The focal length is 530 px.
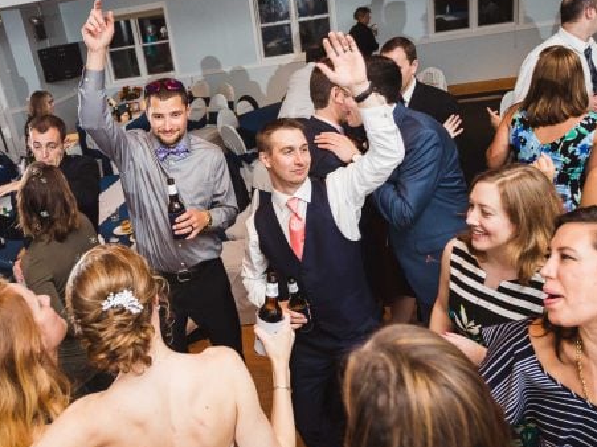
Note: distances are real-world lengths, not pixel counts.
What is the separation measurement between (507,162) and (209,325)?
1949 mm

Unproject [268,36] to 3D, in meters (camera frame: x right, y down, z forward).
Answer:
(-0.68, -4.04, 11.25)

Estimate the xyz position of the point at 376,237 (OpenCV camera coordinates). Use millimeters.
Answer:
(454, 80, 3161)

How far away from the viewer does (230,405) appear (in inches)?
54.4

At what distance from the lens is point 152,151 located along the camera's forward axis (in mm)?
2608

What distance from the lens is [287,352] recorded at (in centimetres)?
161

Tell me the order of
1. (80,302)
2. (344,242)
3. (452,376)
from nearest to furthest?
(452,376), (80,302), (344,242)

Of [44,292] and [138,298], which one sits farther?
[44,292]

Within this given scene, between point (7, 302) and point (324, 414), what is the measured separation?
4.93 ft

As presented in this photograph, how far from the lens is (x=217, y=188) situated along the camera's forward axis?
2.77m

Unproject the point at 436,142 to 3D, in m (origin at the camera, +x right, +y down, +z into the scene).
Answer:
(0.62, -0.37, 2.43)

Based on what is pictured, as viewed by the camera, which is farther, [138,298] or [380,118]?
[380,118]

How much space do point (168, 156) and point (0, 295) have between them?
1.35 meters

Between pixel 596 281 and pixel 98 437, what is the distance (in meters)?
1.26

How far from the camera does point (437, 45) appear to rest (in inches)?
411

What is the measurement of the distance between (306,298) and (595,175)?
1.20m

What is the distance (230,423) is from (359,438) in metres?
0.59

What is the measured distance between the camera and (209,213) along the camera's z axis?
2.67 metres

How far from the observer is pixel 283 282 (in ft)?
7.52

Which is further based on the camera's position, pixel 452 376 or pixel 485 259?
pixel 485 259

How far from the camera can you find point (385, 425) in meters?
0.87

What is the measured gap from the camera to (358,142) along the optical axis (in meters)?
3.15

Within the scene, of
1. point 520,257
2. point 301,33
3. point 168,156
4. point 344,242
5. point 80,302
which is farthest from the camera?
point 301,33
